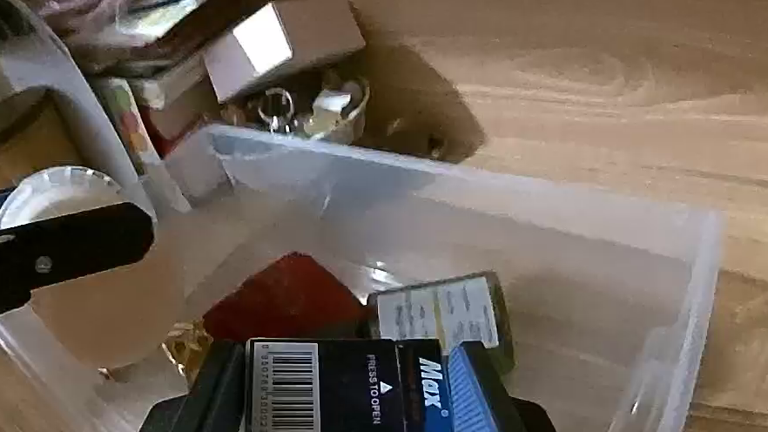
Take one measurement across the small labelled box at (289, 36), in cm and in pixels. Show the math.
True span ≈ 9.7 cm
Edges: (206, 68), (351, 13)
Span in the image = √((351 - 206)² + (68 - 13)²) = 155 px
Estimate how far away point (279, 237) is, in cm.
31.8
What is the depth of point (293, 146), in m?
0.25
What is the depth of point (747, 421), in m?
0.16
